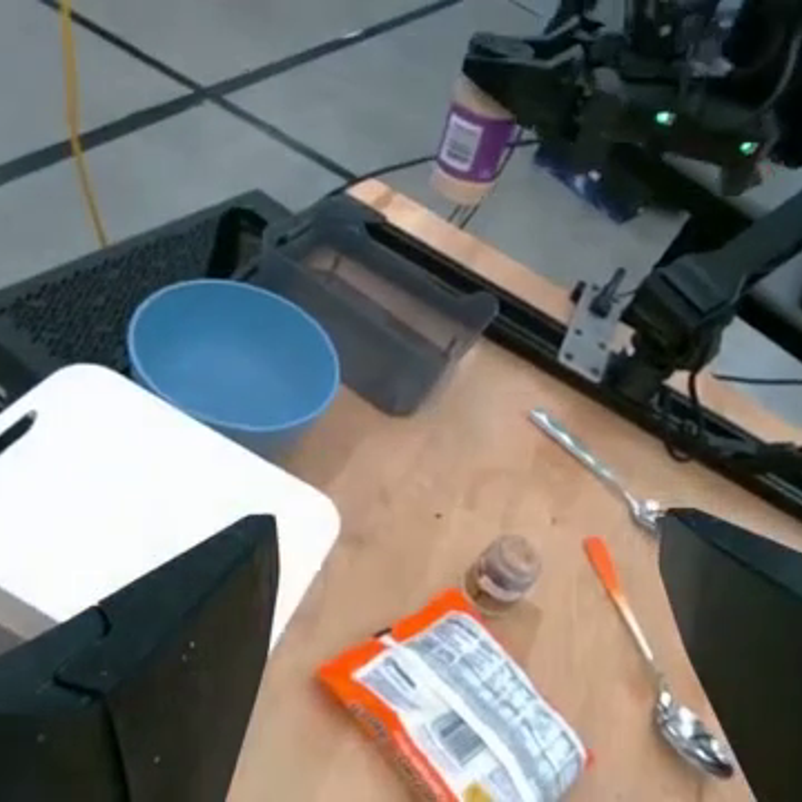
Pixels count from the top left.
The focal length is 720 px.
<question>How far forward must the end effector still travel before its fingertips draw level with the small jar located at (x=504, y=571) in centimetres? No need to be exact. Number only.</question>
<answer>33</answer>
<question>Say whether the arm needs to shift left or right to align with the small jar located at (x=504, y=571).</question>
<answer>right</answer>
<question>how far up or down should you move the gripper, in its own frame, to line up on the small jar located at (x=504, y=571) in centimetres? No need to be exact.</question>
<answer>22 down</answer>
